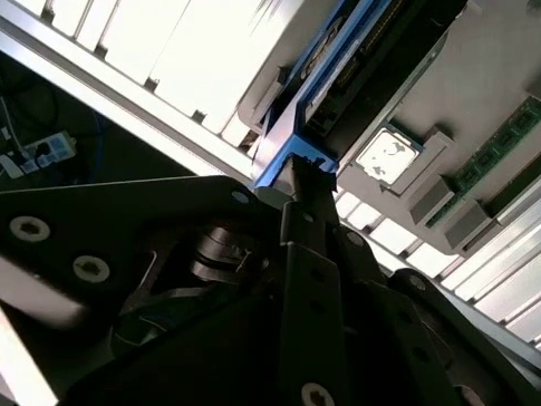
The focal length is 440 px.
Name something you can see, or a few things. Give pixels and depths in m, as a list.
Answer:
- disk [383, 49]: 0.146 m

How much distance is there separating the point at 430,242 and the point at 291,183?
9.38 inches

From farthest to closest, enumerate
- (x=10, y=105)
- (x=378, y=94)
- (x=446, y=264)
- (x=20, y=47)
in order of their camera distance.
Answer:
(x=10, y=105) > (x=446, y=264) > (x=20, y=47) > (x=378, y=94)

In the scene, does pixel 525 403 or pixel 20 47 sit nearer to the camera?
pixel 525 403

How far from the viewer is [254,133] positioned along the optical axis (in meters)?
0.33

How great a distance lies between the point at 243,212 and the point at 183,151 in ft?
0.76

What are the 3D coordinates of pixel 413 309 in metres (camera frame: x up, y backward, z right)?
(-0.024, -0.098, 0.032)

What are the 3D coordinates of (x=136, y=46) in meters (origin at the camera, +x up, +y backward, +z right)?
(0.106, -0.300, -0.091)

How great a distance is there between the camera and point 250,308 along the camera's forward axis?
87 millimetres

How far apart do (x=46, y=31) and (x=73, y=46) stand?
0.02 m

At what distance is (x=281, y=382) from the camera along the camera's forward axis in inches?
2.55

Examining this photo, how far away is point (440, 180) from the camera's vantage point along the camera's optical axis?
31.8 centimetres

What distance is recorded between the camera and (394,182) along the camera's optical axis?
1.035ft

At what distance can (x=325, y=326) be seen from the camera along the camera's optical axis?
81 mm

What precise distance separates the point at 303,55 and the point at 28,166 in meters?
1.19

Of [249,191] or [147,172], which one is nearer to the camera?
[249,191]

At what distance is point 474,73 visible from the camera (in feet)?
0.94

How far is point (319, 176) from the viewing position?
0.506 ft
